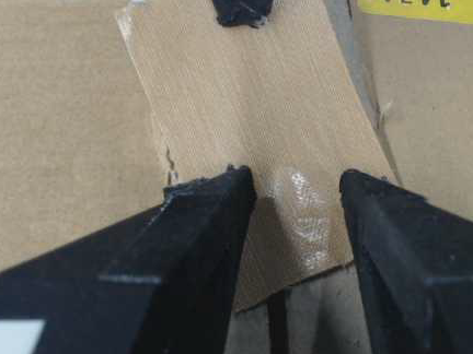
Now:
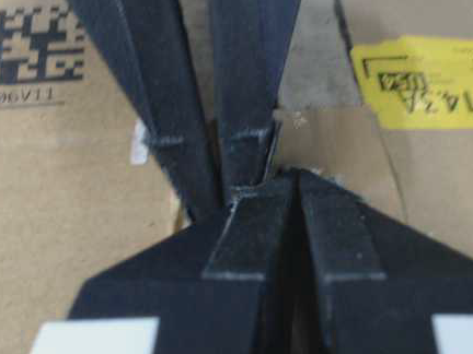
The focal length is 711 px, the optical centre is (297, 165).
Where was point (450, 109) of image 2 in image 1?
[424, 2]
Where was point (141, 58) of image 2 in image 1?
moved
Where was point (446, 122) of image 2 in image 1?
[418, 13]
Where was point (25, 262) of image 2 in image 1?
[26, 101]
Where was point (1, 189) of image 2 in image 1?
[9, 39]
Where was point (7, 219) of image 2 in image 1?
[12, 64]
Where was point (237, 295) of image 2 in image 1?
on the gripper
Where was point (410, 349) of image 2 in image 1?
on the gripper
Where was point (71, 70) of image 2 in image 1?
out of view
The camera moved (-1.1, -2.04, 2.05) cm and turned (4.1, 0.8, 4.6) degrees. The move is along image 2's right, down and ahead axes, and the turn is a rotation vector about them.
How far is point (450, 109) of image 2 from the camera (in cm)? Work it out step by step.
Match in image 1: (424, 2)
Lens distortion: small
With the camera's turn undone = (424, 2) rotated by (-4.1, -0.8, -4.6) degrees = (401, 46)
Parallax in y = 46 - 109 = -63 px
Pixels from centre = 46 - 165 = -119 px
Depth = (focal length * move down - pixels from centre * move ahead) / parallax = (711 * (-2.04) - (-119) * 2.05) / (-63) = (-1450.44 - (-243.95)) / (-63) = -1206.49 / (-63) = 19.2 cm
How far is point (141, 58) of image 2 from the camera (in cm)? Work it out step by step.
Match in image 1: it moved, so can't triangulate
Estimated depth: about 14.6 cm
